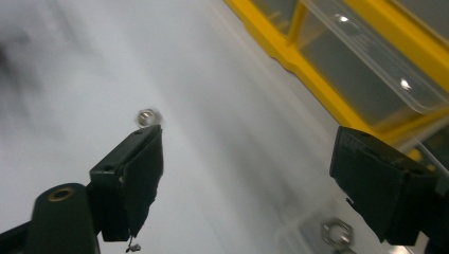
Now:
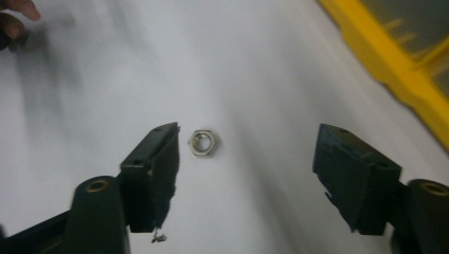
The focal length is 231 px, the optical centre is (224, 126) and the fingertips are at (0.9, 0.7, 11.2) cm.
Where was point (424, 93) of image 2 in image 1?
[296, 61]
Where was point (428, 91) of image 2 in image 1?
[298, 59]
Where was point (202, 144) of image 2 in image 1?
[147, 121]
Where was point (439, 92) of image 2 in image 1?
[306, 60]
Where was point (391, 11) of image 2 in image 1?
[272, 6]
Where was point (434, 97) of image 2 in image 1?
[302, 63]
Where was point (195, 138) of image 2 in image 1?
[141, 116]
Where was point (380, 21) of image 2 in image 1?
[266, 14]
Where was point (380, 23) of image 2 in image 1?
[266, 16]
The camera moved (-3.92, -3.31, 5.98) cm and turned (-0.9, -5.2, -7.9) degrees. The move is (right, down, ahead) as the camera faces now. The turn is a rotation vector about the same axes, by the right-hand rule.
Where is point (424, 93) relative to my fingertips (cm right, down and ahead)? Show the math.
Match in image 1: (296, 61)
Lens distortion: small
Without the rotation = (296, 61) rotated by (0.9, 5.2, 7.9) degrees = (329, 67)
Shift in x = 329 - 424 = -95 px
Pixels from centre = 329 - 224 = 105 px
Depth = (focal length * move right - pixels from centre * move ahead) / shift = (231 * (-3.92) - 105 * 5.98) / (-95) = (-905.52 - 627.9) / (-95) = -1533.42 / (-95) = 16.1 cm
Right of the camera ≈ 14.1 cm
Down from the camera ≈ -2.3 cm
Offset = (right, down, depth) - fingertips = (14.1, -2.3, 16.1) - (0.9, 0.7, 11.2) = (13.2, -3.0, 4.9) cm
If I closed now, would that point be between the fingertips? no
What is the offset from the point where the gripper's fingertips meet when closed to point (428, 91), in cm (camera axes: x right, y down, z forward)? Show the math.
Match in image 1: (298, 59)
Lens distortion: small
Without the rotation = (298, 59) rotated by (0.9, 5.2, 7.9) degrees = (331, 65)
Shift in x = 331 - 428 = -97 px
Pixels from centre = 331 - 224 = 107 px
Depth = (focal length * move right - pixels from centre * move ahead) / shift = (231 * (-3.92) - 107 * 5.98) / (-97) = (-905.52 - 639.86) / (-97) = -1545.38 / (-97) = 15.9 cm
Right of the camera ≈ 14.2 cm
Down from the camera ≈ -2.5 cm
Offset = (right, down, depth) - fingertips = (14.2, -2.5, 15.9) - (0.9, 0.7, 11.2) = (13.3, -3.2, 4.7) cm
If I closed now, would that point be between the fingertips? no
